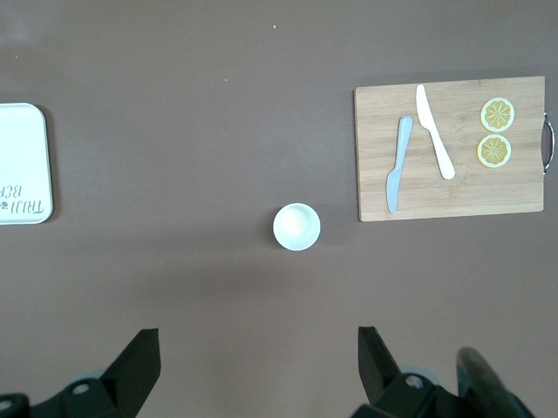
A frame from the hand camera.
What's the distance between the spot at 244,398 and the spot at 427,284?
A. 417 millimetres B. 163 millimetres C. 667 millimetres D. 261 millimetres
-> A.
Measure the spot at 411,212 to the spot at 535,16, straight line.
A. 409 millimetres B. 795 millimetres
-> A.
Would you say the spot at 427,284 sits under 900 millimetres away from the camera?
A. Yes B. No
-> A.
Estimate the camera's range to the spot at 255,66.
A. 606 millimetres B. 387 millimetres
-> A.
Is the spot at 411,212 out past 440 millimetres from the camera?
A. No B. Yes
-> B.
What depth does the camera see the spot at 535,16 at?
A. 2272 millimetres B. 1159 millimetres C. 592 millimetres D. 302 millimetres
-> C.
